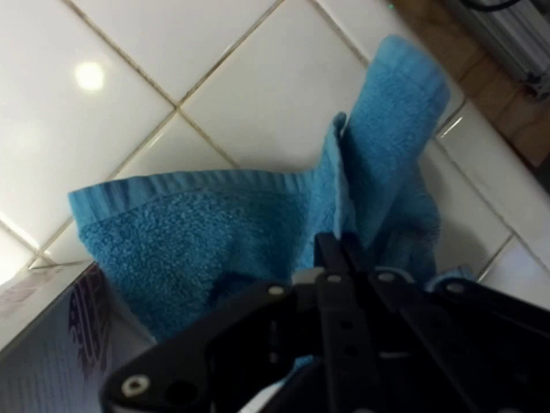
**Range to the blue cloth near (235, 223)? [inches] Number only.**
8.5

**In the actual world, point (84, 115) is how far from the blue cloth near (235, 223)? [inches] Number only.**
4.1

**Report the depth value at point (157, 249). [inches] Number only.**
8.0

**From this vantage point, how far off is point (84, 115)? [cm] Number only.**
22.9

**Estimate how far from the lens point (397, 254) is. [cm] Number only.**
23.8

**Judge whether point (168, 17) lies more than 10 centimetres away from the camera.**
Yes.

